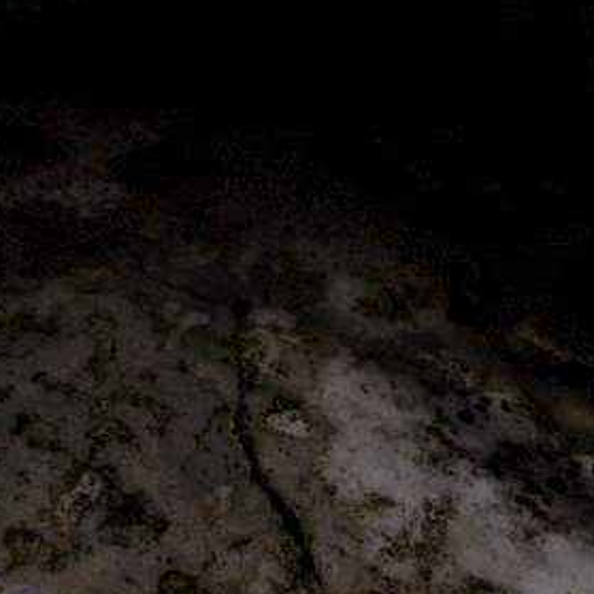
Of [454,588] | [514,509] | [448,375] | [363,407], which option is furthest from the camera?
[448,375]

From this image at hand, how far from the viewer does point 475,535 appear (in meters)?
1.63

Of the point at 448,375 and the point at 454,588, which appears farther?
the point at 448,375

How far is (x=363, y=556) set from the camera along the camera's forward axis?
1504 millimetres

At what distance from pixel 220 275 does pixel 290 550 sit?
98 centimetres

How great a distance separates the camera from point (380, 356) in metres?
2.06

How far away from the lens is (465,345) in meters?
2.20

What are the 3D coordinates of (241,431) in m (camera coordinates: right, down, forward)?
(-0.14, 0.35, 1.70)

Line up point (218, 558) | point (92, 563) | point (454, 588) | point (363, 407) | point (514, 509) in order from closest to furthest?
point (92, 563)
point (218, 558)
point (454, 588)
point (514, 509)
point (363, 407)

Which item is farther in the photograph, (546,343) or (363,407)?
(546,343)

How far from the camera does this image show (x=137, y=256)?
2.16 m

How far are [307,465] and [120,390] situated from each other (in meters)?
0.52

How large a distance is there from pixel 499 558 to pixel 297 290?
39.5 inches

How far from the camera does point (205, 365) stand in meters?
1.86

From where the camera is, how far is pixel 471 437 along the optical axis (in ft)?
6.21

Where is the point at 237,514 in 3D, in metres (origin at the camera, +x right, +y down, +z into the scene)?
(-0.14, 0.50, 1.50)

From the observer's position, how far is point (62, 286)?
77.5 inches

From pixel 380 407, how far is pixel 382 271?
64cm

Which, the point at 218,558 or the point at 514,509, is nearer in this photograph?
the point at 218,558

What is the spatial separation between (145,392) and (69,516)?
1.38ft

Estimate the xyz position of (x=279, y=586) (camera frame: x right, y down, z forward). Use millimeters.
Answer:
(-35, 622, 1388)

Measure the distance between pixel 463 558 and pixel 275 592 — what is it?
47 cm

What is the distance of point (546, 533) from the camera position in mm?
1695
